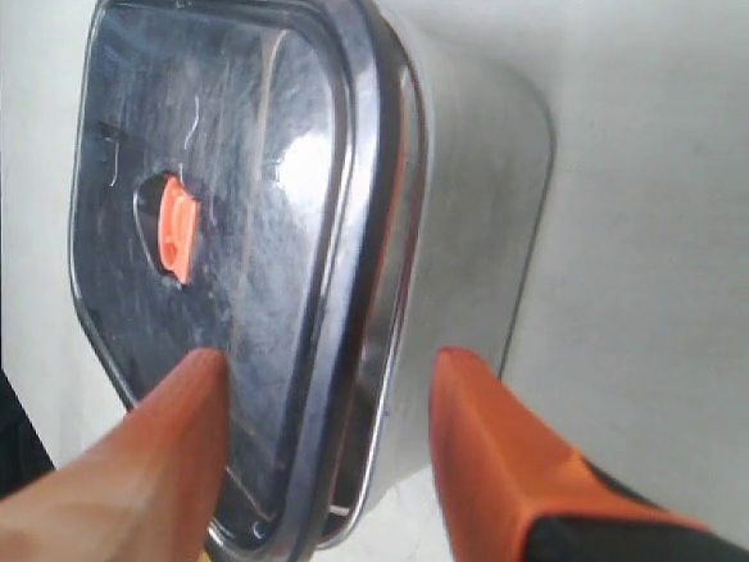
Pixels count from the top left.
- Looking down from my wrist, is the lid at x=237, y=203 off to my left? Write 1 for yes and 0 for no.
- 1
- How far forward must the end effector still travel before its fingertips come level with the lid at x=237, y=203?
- ~0.045 m
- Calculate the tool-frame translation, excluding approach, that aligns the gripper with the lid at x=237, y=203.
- left: 0.023 m and up: 0.024 m
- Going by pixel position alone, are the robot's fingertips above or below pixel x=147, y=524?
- above
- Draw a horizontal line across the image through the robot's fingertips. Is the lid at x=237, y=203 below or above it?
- above
